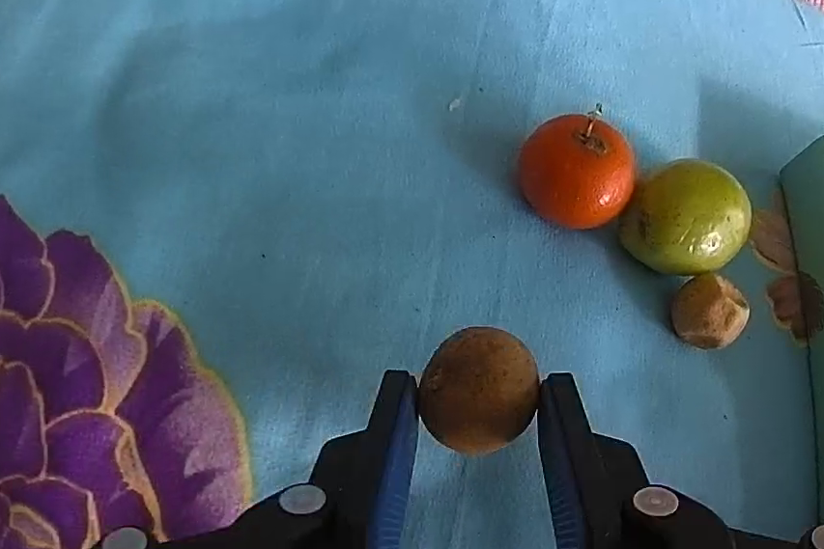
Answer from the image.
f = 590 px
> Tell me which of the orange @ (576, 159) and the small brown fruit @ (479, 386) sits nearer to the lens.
The small brown fruit
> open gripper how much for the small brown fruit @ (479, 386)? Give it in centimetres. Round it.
2 cm
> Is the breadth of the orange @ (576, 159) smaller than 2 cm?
No
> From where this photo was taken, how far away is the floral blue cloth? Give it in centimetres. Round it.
15 cm
